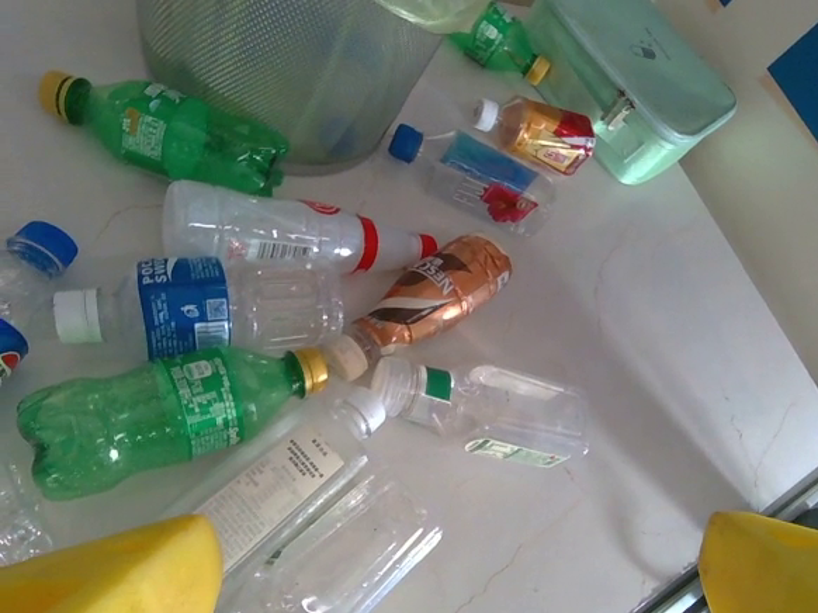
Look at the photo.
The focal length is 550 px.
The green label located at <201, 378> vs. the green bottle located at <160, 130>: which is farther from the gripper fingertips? the green bottle
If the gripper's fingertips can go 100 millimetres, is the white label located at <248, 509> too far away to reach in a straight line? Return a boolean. true
